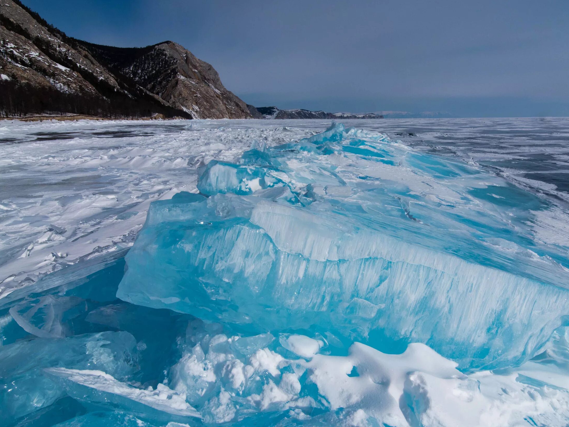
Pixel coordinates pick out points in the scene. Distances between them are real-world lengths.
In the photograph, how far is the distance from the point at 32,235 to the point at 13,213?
119 centimetres

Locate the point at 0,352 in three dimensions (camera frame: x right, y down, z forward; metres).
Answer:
(-1.56, 0.77, 1.85)

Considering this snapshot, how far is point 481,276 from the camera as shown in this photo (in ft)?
6.26

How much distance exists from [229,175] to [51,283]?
2.04 meters

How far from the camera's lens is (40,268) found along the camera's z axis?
309cm

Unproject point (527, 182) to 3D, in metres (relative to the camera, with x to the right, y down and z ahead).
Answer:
(5.20, -0.66, 6.08)

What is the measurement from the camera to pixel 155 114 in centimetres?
7150

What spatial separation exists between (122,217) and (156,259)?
9.10 feet

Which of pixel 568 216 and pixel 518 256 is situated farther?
pixel 568 216

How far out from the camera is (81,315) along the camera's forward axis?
2.21 metres

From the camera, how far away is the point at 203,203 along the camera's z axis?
8.31ft

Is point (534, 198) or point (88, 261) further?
point (534, 198)

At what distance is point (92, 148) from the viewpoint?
12.2 metres

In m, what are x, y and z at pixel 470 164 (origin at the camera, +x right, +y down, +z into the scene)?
(5.19, -1.36, 8.02)

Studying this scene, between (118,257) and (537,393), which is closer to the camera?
(537,393)

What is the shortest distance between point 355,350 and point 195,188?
448 cm

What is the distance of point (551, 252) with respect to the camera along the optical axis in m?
3.03

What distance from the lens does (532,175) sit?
6765mm

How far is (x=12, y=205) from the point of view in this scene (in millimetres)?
5069

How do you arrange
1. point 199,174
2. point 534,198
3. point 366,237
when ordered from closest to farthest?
1. point 366,237
2. point 534,198
3. point 199,174

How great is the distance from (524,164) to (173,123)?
46.5 meters

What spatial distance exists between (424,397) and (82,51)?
97.7m

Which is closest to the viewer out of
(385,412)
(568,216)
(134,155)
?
(385,412)
